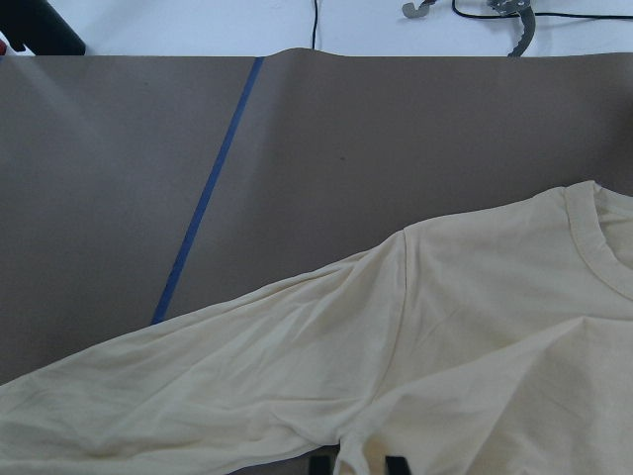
* **estimated depth of point (360, 302):** 0.342 m
* **estimated depth of point (100, 191):** 0.464 m
* **estimated depth of point (381, 287):** 0.343 m
* **estimated depth of point (364, 76):** 0.434 m
